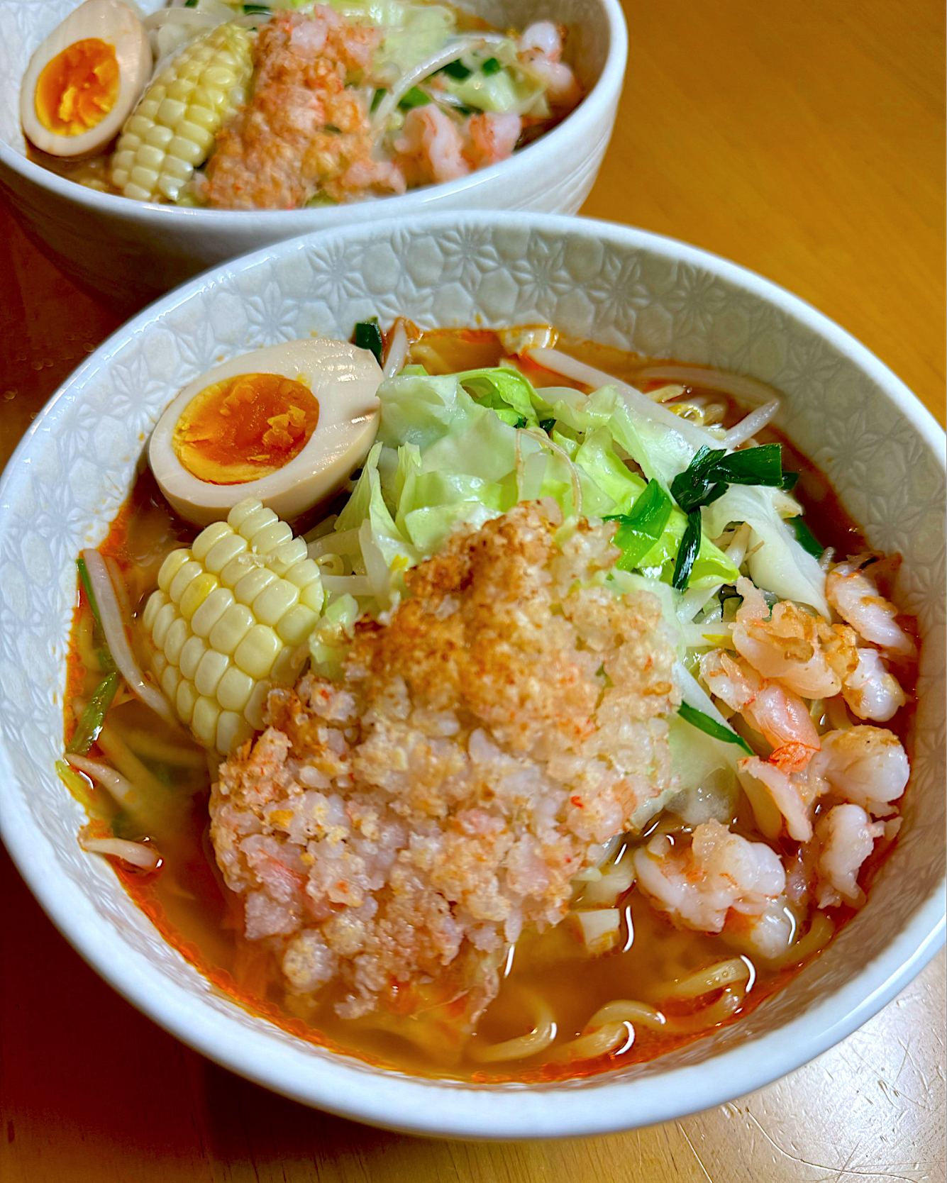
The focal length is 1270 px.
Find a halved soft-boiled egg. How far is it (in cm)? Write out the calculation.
Pixel: (269, 430)
Edges: (157, 481), (380, 377)
Size in pixels = √((380 - 157)² + (481 - 377)²) = 246 px
Physical size ≈ 5.9 cm
Distance from the camera = focal length · physical size / size in pixels = 1270 · 5.9 / 246 = 30.5 cm
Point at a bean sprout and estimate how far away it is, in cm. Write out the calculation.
Pixel: (120, 637)
Edges: (84, 550), (174, 725)
Size in pixels = √((174 - 84)² + (725 - 550)²) = 197 px
Physical size ≈ 4.5 cm
Distance from the camera = focal length · physical size / size in pixels = 1270 · 4.5 / 197 = 29.0 cm
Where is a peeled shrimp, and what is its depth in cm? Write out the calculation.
Pixel: (709, 876)
Edges: (635, 873), (785, 879)
Size in pixels = √((785 - 635)² + (879 - 873)²) = 150 px
Physical size ≈ 3.0 cm
Distance from the camera = focal length · physical size / size in pixels = 1270 · 3.0 / 150 = 25.4 cm
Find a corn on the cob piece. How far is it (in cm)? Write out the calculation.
Pixel: (232, 621)
Edges: (201, 742), (263, 508)
Size in pixels = √((263 - 201)² + (742 - 508)²) = 242 px
Physical size ≈ 5.2 cm
Distance from the camera = focal length · physical size / size in pixels = 1270 · 5.2 / 242 = 27.3 cm
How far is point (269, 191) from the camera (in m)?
0.343
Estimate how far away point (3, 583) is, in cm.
27.2
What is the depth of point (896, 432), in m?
0.291
